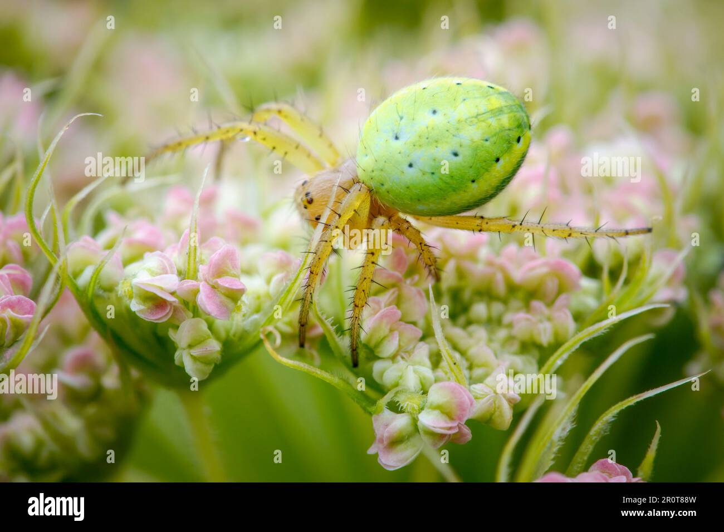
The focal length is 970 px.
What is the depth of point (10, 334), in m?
0.025
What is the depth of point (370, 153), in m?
0.027
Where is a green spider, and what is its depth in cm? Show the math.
Location: (404, 171)
Endpoints: (154, 153), (650, 229)
Size in the image = √((650 - 154)² + (229 - 153)²) = 502 px
Real size ≈ 1.4 cm
Distance = focal length × real size / size in the image = 970 × 1.4 / 502 = 2.7 cm
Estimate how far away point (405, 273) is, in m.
0.028
